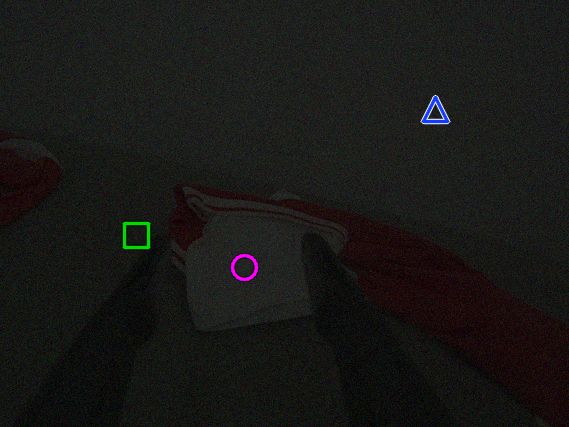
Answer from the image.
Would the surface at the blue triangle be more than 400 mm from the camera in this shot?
Yes.

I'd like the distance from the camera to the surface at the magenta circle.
241 mm.

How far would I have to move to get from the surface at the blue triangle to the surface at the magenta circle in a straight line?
585 mm.

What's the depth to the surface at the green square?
272 mm.

